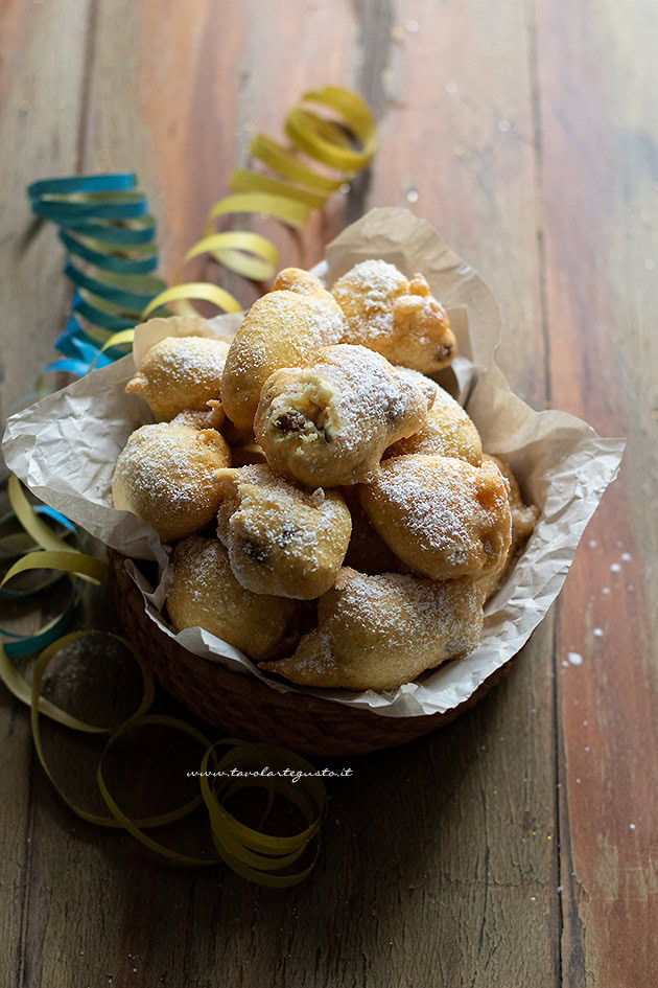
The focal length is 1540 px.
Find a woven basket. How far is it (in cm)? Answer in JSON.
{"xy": [257, 697], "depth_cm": 50.2}
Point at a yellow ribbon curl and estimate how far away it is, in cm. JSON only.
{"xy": [276, 194], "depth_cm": 68.0}
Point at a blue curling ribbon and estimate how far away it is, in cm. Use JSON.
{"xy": [100, 261], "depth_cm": 65.0}
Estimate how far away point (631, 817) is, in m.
0.557
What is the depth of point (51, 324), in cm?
65.0
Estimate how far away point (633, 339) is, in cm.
65.9
